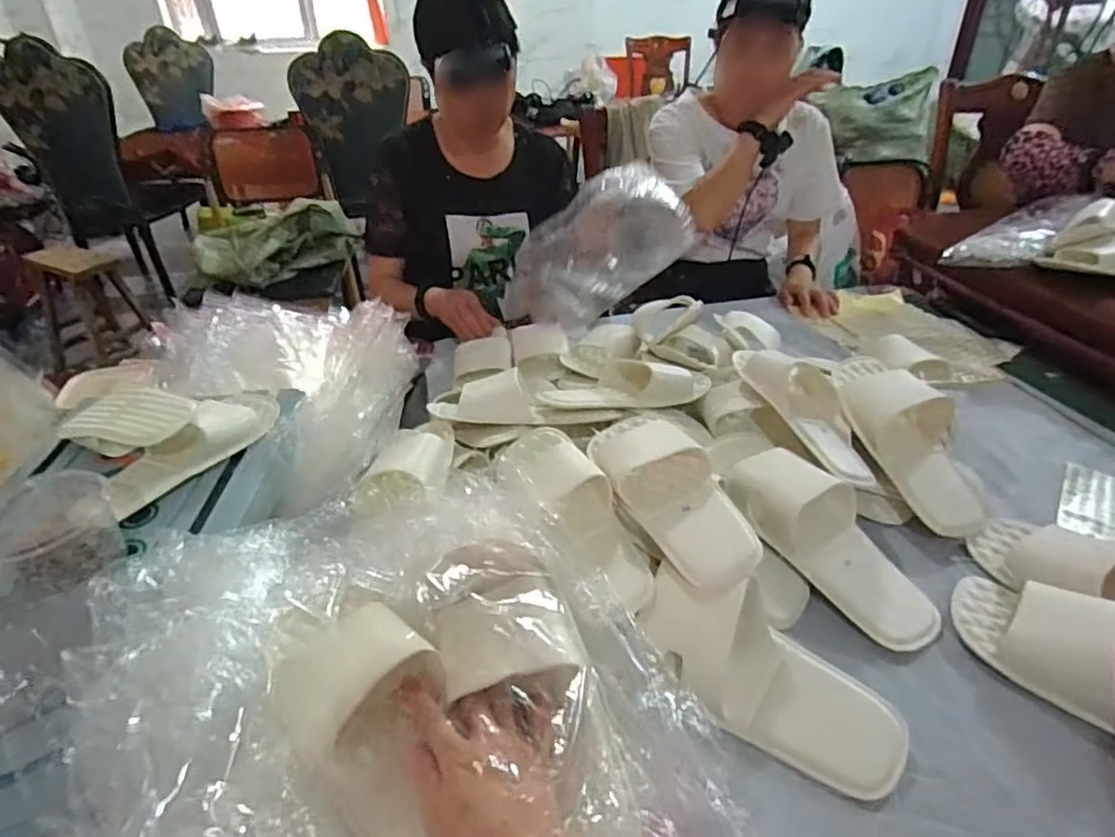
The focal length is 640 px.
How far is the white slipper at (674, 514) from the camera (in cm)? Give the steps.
Edges: (624, 420), (732, 586)
Real span parallel to the image plane ≈ 20.2 cm
Span in the image = √((732 - 624)² + (586 - 420)²) = 198 px
Distance from the camera = focal length × real span / span in the image = 640 × 20.2 / 198 = 65.3 cm
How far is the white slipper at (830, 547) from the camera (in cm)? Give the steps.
Edges: (742, 456), (938, 635)
Real span parallel to the image plane ≈ 27.1 cm
Span in the image = √((938 - 742)² + (635 - 456)²) = 265 px
Distance from the camera = focal length × real span / span in the image = 640 × 27.1 / 265 = 65.4 cm
